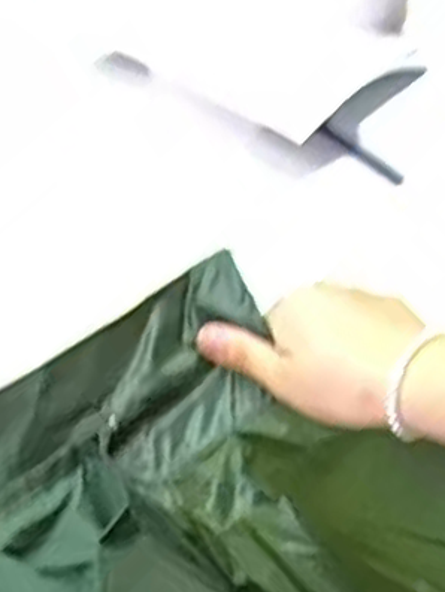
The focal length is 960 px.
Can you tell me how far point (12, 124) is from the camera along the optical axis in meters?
0.943

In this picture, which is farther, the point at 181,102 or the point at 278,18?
the point at 278,18

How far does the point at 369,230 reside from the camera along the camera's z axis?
881mm

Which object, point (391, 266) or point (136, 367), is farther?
point (391, 266)

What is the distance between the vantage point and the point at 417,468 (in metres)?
0.486

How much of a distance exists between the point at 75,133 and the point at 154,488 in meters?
0.564

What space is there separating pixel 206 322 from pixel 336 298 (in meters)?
0.067

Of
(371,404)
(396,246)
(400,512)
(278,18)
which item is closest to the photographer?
(371,404)

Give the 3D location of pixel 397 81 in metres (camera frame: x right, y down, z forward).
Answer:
(0.166, -0.203, 0.914)

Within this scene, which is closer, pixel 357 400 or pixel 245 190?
pixel 357 400

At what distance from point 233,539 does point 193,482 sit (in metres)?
0.033

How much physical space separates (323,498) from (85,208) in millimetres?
547

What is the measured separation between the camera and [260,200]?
91.7 centimetres

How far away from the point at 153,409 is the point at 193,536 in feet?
0.213

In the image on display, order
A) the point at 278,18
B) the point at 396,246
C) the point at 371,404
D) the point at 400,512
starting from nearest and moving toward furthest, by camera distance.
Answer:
the point at 371,404
the point at 400,512
the point at 396,246
the point at 278,18

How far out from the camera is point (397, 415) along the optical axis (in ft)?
1.411

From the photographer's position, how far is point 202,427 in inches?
18.32

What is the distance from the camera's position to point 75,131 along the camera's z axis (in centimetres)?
94.0

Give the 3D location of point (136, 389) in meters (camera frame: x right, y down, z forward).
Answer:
(-0.041, 0.045, 0.464)

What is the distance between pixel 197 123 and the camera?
90.6cm

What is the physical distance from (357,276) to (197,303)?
1.402 ft

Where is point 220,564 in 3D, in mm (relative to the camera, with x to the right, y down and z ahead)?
(-1, 121, 437)

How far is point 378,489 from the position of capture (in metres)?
0.488
